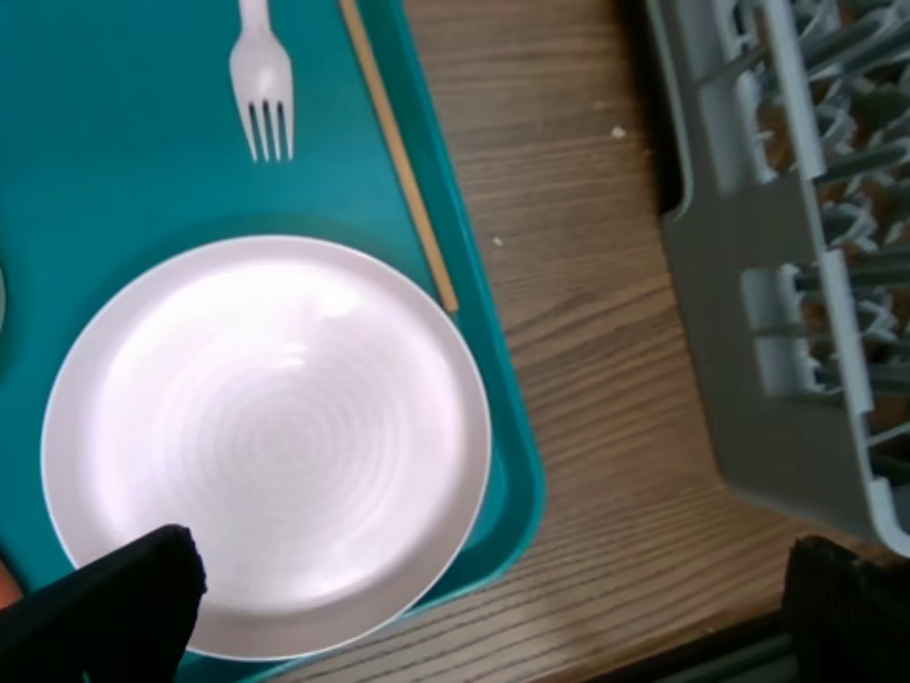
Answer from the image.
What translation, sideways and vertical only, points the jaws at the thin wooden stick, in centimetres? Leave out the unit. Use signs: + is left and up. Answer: (6.4, 7.9)
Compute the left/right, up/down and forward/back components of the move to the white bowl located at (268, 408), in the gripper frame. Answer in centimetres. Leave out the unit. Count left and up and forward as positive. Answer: (10.3, -7.9, 16.9)
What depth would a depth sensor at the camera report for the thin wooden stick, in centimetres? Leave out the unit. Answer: 28.4
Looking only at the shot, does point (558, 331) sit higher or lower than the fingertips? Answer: higher
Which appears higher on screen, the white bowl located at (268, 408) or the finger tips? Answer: the white bowl located at (268, 408)
